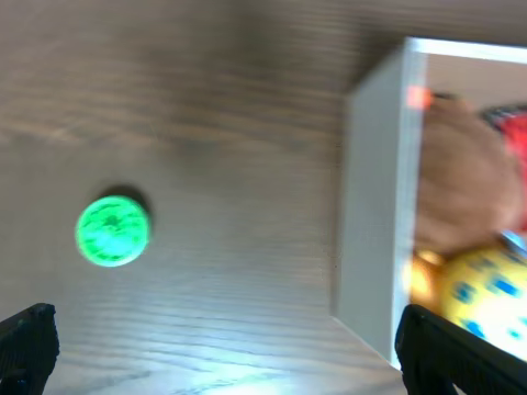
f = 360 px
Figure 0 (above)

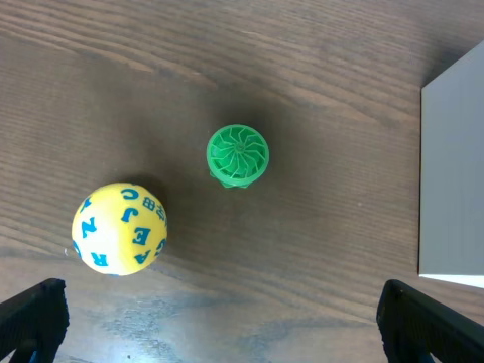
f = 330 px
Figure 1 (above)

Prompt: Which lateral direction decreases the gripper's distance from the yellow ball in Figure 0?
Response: right

